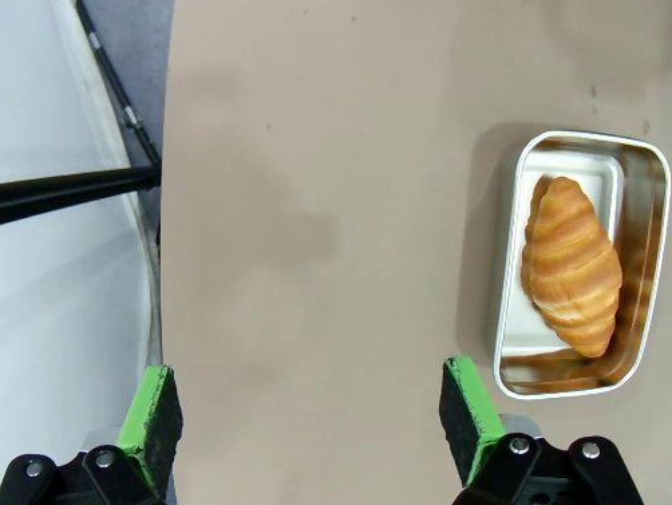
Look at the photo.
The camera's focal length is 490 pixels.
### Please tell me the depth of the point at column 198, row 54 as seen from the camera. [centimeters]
32.2

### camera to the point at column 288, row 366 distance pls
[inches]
14.8

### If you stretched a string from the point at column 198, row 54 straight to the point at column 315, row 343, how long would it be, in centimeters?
23.5

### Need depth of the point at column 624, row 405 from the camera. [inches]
15.4

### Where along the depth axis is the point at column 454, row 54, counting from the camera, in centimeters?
32.4

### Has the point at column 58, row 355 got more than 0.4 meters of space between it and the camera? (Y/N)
Y

